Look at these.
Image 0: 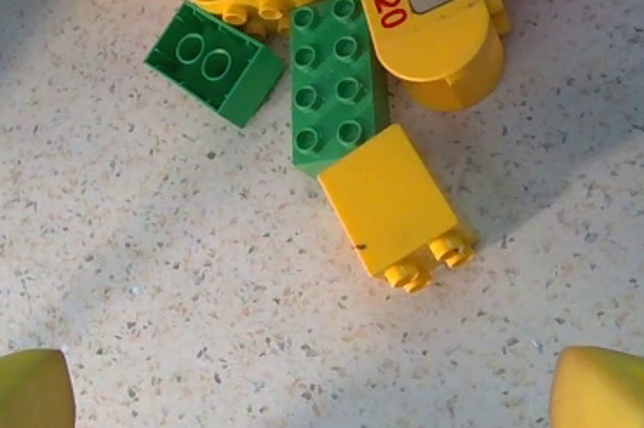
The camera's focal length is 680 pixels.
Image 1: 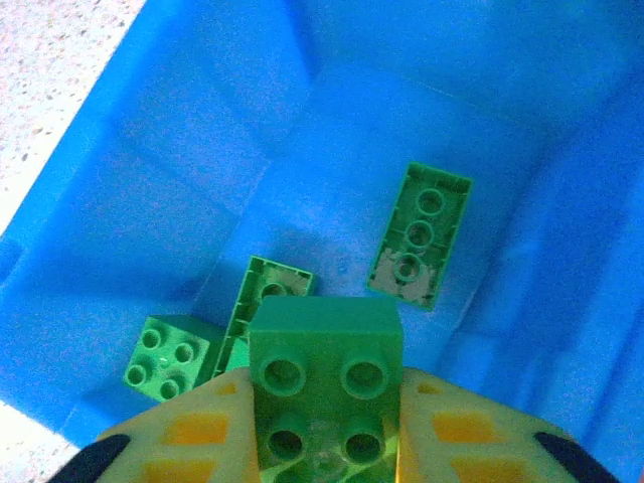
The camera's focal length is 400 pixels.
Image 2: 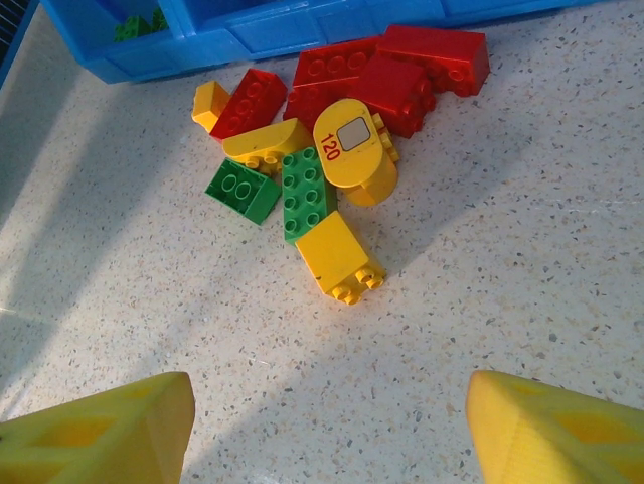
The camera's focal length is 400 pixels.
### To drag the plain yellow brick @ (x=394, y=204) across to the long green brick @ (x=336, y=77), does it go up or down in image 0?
up

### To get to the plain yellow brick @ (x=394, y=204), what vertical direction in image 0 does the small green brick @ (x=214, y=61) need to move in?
down

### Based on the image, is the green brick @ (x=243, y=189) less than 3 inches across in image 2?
yep

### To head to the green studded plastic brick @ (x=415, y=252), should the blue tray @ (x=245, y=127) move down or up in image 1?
down

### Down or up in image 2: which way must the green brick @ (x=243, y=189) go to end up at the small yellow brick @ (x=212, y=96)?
up

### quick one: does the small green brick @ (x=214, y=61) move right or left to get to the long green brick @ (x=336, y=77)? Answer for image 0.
right

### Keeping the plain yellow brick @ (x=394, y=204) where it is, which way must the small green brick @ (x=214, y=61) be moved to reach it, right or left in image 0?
right

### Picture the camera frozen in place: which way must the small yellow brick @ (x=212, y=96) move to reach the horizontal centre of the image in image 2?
right

